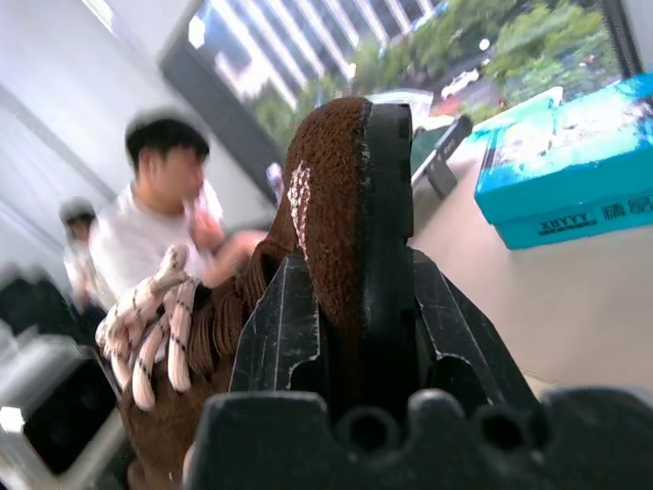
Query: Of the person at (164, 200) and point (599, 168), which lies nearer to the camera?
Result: point (599, 168)
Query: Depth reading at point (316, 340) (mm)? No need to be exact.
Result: 61
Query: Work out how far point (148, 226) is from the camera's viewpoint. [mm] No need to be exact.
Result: 957
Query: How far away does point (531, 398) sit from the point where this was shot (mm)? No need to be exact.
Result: 64
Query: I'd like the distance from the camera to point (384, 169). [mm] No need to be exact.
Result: 70
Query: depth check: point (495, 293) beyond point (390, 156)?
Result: yep
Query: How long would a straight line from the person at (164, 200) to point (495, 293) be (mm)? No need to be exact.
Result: 781
